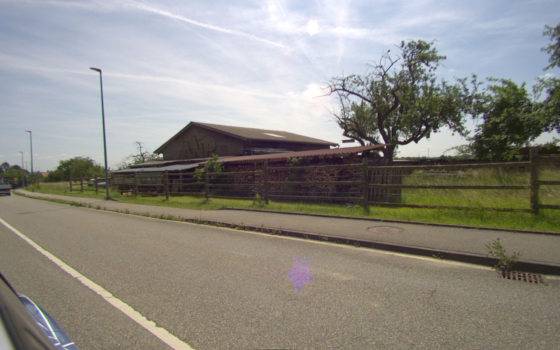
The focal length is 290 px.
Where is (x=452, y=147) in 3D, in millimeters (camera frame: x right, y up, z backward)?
(13931, 2022, -22960)

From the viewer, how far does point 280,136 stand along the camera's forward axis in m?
32.1

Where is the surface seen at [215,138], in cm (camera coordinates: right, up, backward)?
(-577, 333, -2806)

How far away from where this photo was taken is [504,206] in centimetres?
656

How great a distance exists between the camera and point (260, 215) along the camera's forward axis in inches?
358

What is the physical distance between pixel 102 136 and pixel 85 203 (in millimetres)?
4209

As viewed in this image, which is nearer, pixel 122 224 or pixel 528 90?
pixel 122 224

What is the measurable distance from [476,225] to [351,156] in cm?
736

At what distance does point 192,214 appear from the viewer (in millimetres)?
10641

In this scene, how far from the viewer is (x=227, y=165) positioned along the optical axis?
18.8m

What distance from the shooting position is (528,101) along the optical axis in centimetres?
1305

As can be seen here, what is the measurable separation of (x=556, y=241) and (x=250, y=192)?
44.8 feet

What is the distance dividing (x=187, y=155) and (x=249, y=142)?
394 inches

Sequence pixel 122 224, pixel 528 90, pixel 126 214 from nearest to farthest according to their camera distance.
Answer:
pixel 122 224 → pixel 126 214 → pixel 528 90

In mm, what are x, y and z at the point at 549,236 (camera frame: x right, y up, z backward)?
(4743, -1060, -5049)

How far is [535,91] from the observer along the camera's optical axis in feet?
43.1

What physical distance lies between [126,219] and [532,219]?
11.8 m

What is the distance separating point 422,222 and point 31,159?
1955 inches

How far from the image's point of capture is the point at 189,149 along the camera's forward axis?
103ft

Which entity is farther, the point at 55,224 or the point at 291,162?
the point at 291,162

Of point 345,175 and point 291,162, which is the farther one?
point 291,162

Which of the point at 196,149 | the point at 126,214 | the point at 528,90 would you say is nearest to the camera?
the point at 126,214

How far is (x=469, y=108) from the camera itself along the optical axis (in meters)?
12.8
